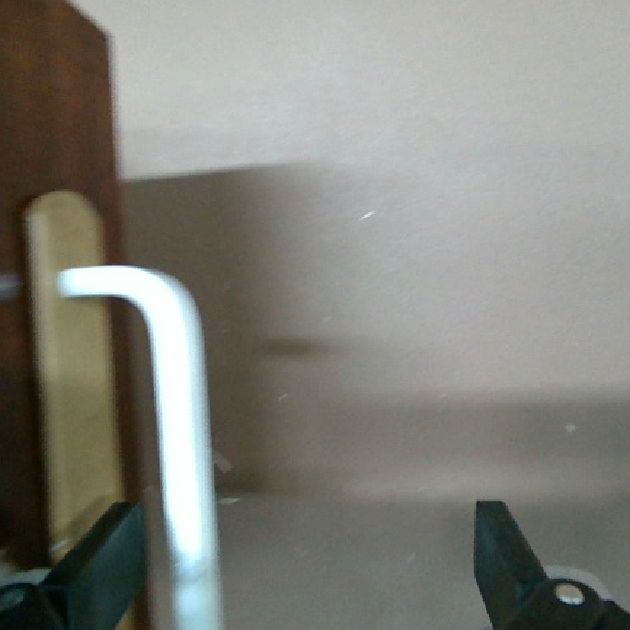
Does the white handle lie left or right of the jaws?

left

End effector frame, image vertical: up or down toward the white handle?

up

